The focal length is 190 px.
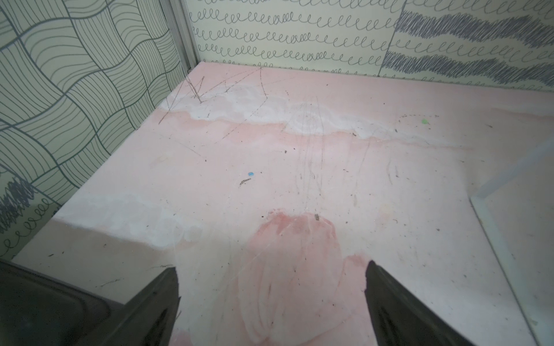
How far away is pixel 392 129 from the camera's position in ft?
0.842

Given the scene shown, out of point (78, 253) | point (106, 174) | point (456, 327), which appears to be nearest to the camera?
point (456, 327)

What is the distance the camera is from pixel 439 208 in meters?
0.186

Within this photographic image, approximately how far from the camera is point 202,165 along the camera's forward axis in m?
0.225

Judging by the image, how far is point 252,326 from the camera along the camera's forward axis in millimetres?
134

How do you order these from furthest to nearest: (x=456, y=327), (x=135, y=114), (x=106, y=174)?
(x=135, y=114) > (x=106, y=174) > (x=456, y=327)

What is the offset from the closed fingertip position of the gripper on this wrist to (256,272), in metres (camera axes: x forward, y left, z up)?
(0.060, 0.014, -0.027)

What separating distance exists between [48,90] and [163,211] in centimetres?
18.4

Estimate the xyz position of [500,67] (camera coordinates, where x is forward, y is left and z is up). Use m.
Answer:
(0.330, -0.387, 0.160)

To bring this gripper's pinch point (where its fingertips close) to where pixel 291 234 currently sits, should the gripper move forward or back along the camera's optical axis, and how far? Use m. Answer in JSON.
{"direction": "forward", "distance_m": 0.078}

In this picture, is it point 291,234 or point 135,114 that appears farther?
point 135,114

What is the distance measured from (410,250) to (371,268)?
100mm

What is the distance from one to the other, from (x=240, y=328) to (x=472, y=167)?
27.9 centimetres

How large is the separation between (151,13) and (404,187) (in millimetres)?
450

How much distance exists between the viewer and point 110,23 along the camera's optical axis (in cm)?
26.6

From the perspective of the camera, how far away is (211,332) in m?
0.133

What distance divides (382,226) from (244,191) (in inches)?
5.32

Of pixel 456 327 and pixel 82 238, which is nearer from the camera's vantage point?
pixel 456 327

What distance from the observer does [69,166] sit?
0.788ft

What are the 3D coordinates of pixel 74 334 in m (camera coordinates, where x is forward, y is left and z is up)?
(0.090, 0.092, -0.072)

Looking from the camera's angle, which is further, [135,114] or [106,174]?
[135,114]

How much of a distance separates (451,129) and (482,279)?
0.180 metres

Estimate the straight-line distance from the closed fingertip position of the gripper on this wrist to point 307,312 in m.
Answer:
0.068

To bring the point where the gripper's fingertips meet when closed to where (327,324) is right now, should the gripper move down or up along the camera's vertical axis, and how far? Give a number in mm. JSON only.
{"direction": "down", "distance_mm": 51}

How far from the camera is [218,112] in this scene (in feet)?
0.945

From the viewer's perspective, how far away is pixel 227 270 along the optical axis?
0.513 ft

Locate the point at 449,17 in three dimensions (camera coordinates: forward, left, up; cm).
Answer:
(29.9, -27.2, 21.7)
